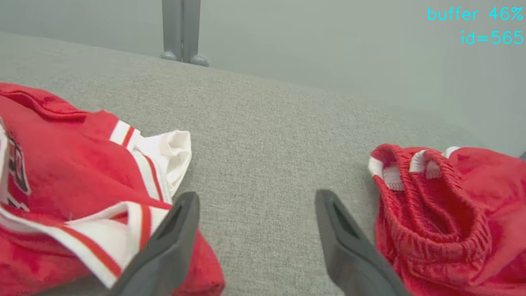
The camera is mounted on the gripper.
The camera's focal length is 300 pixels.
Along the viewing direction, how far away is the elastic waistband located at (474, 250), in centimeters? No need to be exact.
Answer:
15 cm
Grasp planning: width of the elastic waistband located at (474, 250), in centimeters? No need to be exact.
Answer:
5 cm
